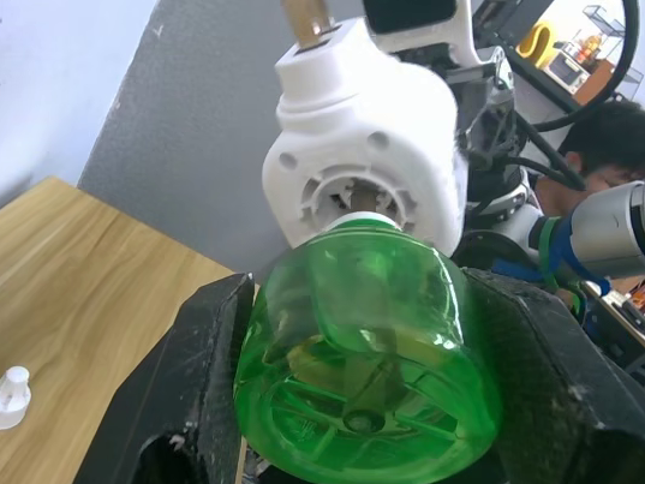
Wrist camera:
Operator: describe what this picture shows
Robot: A close-up of a translucent green bottle-like object between two black gripper fingers, with a white fixture just above it, a wooden surface on the left, and robot hardware and a person in the background on the right.
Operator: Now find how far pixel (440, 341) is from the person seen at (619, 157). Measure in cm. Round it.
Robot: 94 centimetres
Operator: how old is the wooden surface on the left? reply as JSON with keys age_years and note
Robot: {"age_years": null, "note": "can't tell its age from a photo"}
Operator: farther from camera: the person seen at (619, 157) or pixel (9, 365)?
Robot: The person seen at (619, 157)
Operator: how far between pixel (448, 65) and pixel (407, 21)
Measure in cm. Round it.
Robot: 3 centimetres
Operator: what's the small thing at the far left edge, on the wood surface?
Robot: It's a small white plastic piece with a narrower, cap-like top.
